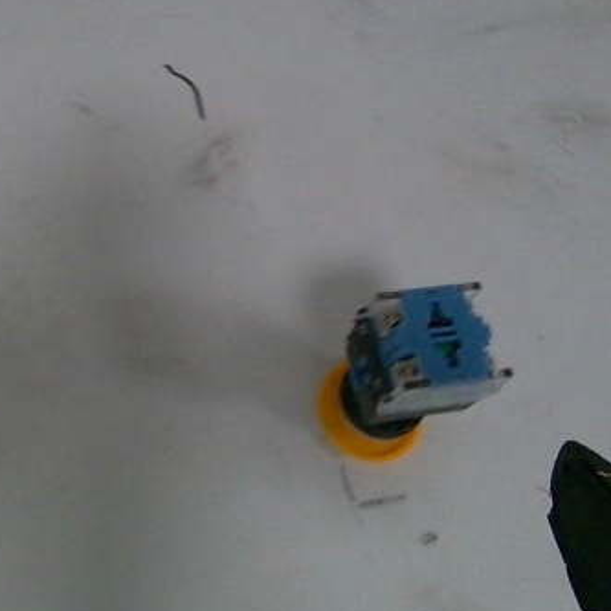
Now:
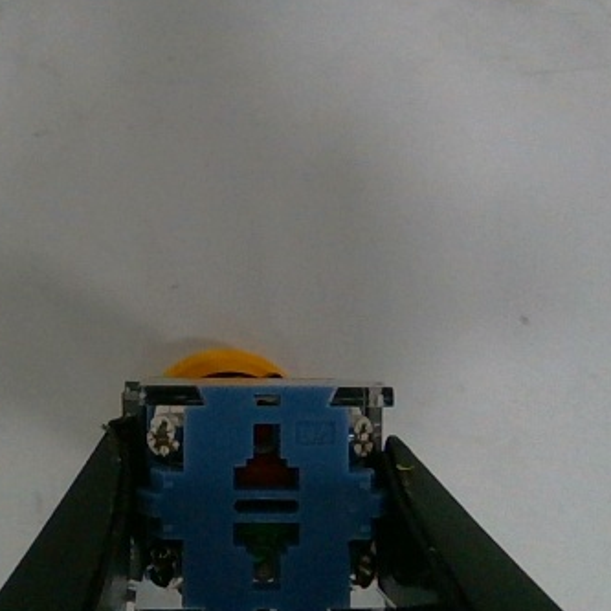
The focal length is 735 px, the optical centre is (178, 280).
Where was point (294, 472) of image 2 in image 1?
[450, 319]
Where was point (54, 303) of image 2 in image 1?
[265, 328]
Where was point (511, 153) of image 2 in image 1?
[514, 248]
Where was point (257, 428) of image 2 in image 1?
[430, 304]
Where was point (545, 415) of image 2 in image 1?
[563, 390]
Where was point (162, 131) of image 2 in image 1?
[317, 237]
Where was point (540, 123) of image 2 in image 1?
[528, 233]
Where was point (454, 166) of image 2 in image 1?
[483, 255]
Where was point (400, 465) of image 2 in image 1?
on the gripper
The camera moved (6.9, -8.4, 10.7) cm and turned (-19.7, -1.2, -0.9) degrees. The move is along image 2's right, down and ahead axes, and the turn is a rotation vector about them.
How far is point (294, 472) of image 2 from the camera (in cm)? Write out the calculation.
Match in image 1: (450, 319)
Lens distortion: small
Corrected for the turn = (450, 319) rotated by (19.7, 1.2, 0.9) degrees = (481, 64)
Parallax in y = 64 - 472 = -408 px
Pixels from centre = 64 - 280 = -216 px
Depth = (focal length × move down - pixels from centre × move ahead) / parallax = (735 × (-8.4) - (-216) × 10.7) / (-408) = (-6174 - (-2311.2)) / (-408) = -3862.8 / (-408) = 9.5 cm
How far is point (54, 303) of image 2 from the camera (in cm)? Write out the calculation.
Match in image 1: (265, 328)
Lens distortion: small
Corrected for the turn = (265, 328) rotated by (19.7, 1.2, 0.9) degrees = (286, 71)
Parallax in x = 286 - 54 = 232 px
Pixels from centre = 286 - 178 = 108 px
Depth = (focal length × move right - pixels from centre × move ahead) / parallax = (735 × 6.9 - 108 × 10.7) / 232 = (5071.5 - 1155.6) / 232 = 3915.9 / 232 = 16.9 cm
